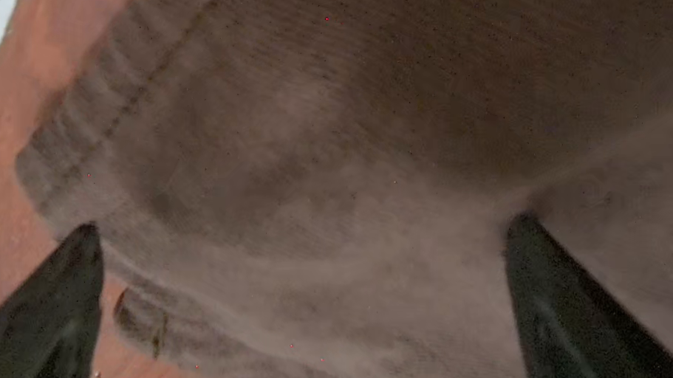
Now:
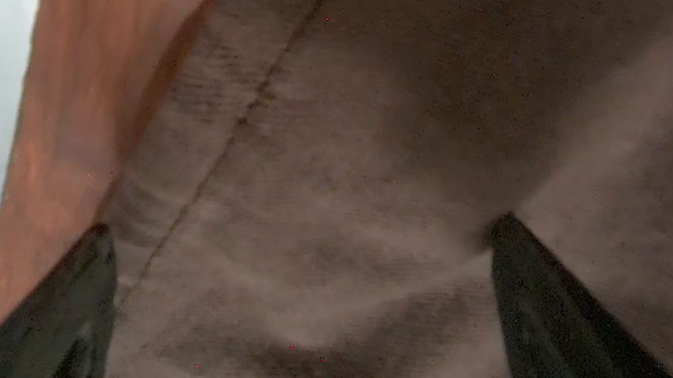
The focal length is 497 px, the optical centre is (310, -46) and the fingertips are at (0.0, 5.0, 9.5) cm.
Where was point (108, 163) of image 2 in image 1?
[112, 9]
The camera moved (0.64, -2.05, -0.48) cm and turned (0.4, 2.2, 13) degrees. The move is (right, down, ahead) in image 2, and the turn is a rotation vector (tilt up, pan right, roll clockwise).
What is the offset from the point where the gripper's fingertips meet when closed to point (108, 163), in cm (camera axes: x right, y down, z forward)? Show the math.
In image 1: (112, 9)
Lens distortion: small, but non-square pixels can throw off triangulation
Depth by eye ≈ 9.6 cm
Right of the camera ≈ -3.9 cm
Down from the camera ≈ 3.8 cm
Offset = (right, down, depth) - fingertips = (-3.9, 3.8, 9.6) - (0.0, 5.0, 9.5) = (-3.9, -1.2, 0.1) cm
Between the fingers? maybe
